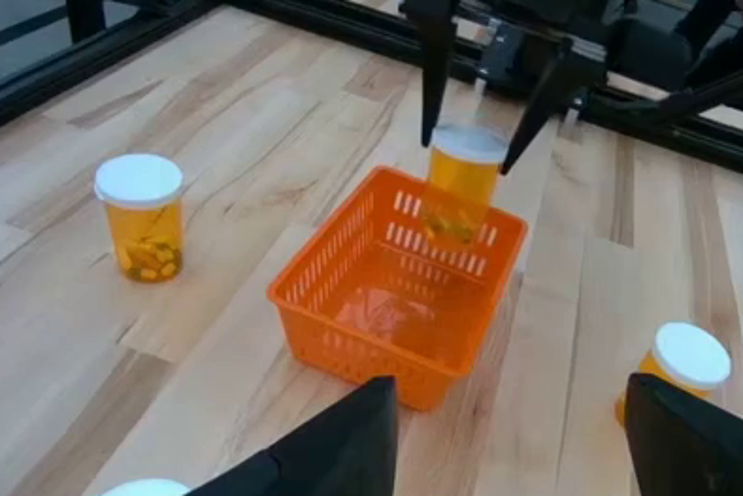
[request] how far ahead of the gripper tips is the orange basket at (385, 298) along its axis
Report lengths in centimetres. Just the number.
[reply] 29.0
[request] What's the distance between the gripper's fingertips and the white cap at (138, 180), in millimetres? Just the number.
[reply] 312
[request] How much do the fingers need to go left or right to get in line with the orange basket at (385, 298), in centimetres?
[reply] 6.3 to the left
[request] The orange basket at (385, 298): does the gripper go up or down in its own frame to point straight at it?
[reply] down
